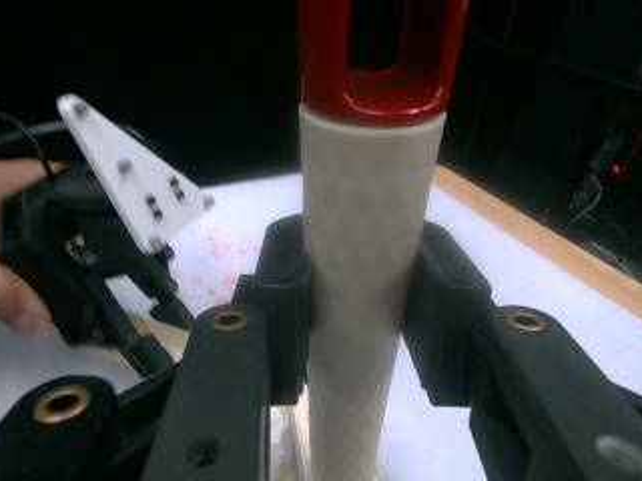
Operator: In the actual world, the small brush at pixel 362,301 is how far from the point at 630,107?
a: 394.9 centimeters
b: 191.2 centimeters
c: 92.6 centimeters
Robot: b
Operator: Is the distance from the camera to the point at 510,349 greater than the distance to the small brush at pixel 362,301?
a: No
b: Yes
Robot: a
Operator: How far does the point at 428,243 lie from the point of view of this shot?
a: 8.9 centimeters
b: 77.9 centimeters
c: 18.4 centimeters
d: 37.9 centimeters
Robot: a
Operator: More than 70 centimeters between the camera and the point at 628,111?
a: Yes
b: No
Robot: a
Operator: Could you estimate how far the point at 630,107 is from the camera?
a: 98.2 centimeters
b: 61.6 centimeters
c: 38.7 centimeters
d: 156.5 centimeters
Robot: d
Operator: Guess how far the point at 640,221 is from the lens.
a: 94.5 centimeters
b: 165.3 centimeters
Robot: b
